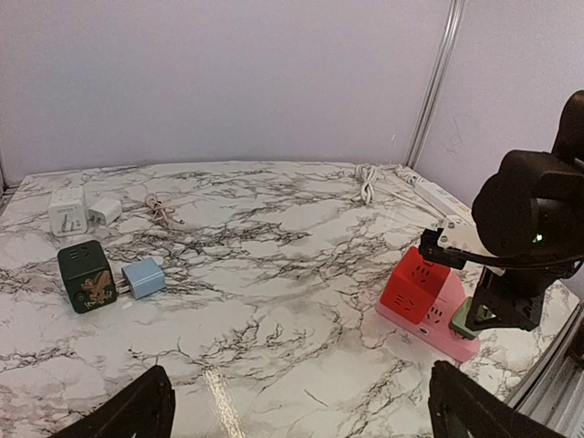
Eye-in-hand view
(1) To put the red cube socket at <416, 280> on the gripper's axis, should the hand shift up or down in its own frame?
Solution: Down.
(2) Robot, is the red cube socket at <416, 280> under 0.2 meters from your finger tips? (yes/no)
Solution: No.
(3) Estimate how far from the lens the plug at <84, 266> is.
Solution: 0.272 meters.
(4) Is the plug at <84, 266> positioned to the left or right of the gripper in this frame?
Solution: Left.
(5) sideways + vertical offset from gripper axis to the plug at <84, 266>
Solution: Left by 0.228 meters, down by 0.067 meters.
